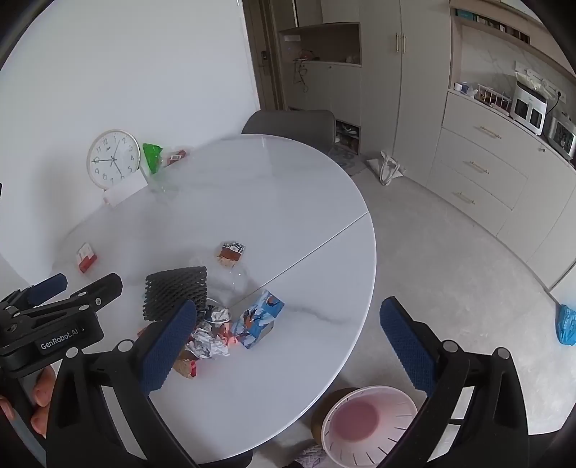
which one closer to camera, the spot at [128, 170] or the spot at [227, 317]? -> spot at [227, 317]
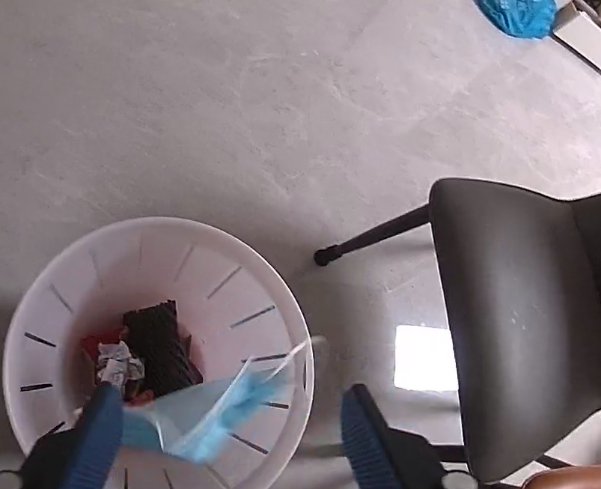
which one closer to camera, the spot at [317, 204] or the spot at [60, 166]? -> spot at [60, 166]
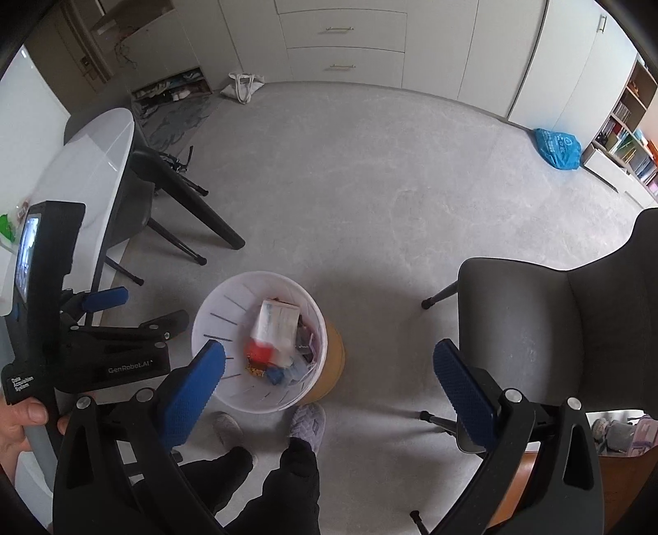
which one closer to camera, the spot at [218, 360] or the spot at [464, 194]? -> spot at [218, 360]
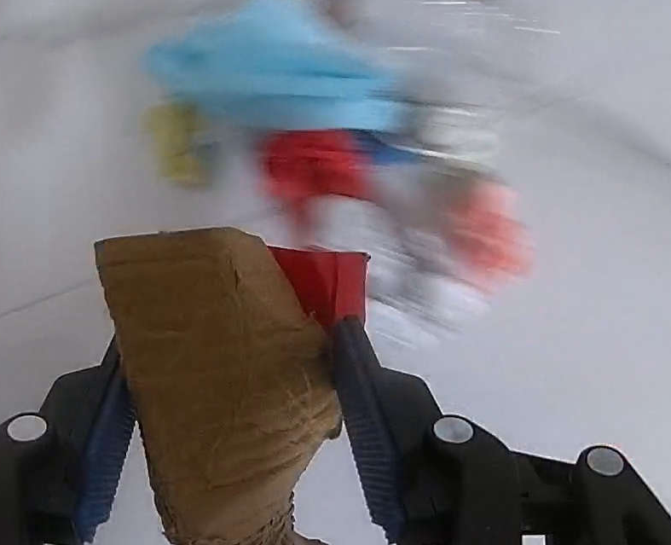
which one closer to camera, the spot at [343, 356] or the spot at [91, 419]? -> spot at [91, 419]
